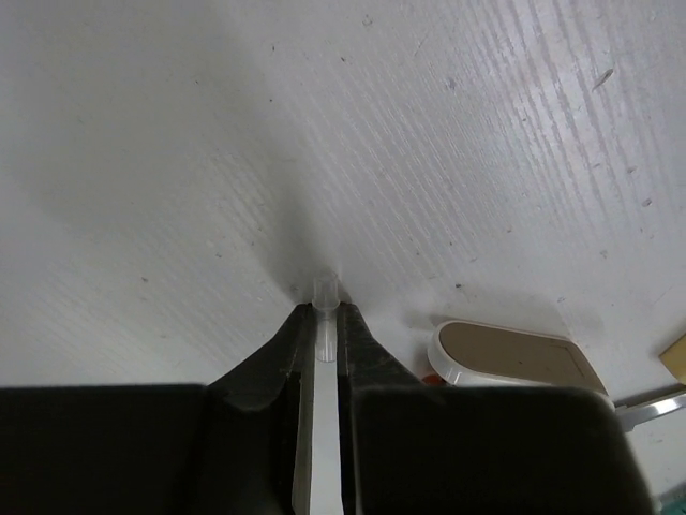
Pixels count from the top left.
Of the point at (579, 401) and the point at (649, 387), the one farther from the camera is the point at (649, 387).
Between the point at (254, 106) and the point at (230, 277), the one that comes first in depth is the point at (254, 106).
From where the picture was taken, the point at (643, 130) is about 11.5 cm away.
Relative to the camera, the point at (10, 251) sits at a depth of 13.5 cm.
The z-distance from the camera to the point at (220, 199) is 12.6 cm.
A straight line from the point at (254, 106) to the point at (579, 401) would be 10.4 cm long.
